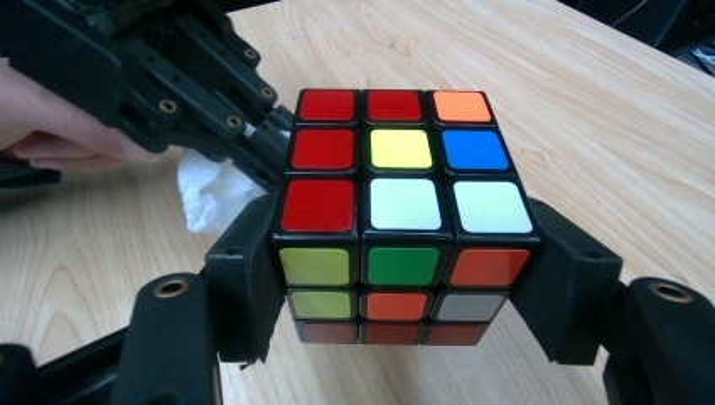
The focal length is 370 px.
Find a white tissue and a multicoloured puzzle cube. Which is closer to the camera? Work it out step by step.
White tissue: at (216, 189), depth ≈ 15.0 cm
Multicoloured puzzle cube: at (405, 233), depth ≈ 6.6 cm
Depths: 6.6 < 15.0
Answer: multicoloured puzzle cube
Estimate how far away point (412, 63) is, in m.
0.313
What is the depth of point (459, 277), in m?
0.074
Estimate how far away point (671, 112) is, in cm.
26.8
